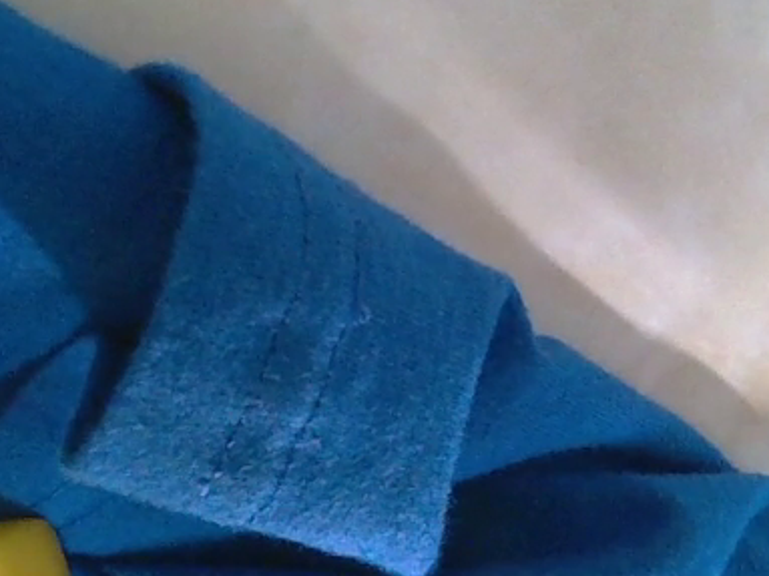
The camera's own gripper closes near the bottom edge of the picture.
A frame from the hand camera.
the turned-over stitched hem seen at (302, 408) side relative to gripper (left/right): left
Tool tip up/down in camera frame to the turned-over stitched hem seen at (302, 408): up
